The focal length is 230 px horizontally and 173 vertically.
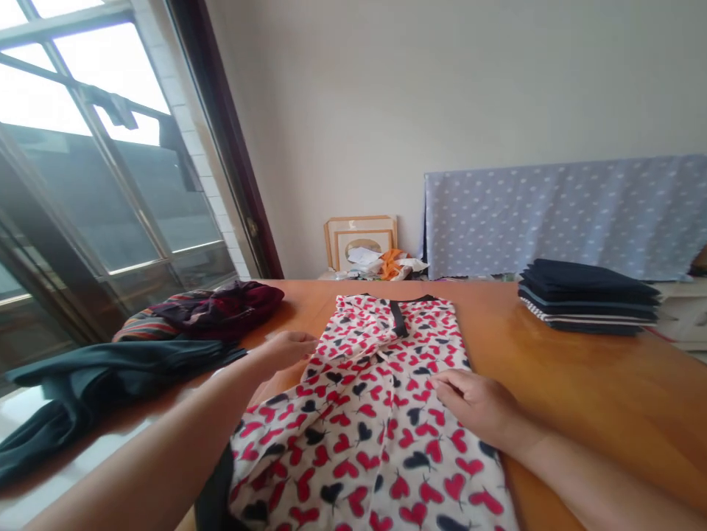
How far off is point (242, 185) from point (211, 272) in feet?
3.56

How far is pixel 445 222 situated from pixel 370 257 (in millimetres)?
502

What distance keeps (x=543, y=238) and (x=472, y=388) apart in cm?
130.1

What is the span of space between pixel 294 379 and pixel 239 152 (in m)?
1.42

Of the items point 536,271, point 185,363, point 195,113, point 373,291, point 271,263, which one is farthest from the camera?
point 271,263

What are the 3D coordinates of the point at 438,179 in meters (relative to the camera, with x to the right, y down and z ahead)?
(0.408, -0.547, 1.141)

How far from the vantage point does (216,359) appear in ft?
1.62

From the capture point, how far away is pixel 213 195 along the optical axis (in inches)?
54.06

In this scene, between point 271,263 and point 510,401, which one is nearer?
point 510,401

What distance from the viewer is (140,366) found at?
1.323 feet

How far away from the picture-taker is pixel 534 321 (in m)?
0.54

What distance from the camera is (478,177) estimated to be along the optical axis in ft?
3.71

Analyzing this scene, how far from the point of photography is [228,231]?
1.50 metres

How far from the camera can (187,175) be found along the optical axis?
220.1 cm

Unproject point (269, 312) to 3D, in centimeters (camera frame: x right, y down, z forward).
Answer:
(-22.8, 16.8, 63.5)

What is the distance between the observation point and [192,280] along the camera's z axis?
1.74 metres

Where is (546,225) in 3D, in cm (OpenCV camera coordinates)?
(98.6, -27.0, 118.0)

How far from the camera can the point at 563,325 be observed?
0.50 m

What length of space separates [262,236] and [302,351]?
1231mm

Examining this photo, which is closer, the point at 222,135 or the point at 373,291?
the point at 373,291

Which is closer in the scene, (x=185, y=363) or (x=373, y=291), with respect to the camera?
(x=185, y=363)

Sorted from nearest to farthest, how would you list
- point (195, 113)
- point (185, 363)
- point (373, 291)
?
point (185, 363)
point (373, 291)
point (195, 113)

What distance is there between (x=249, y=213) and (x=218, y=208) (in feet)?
0.72
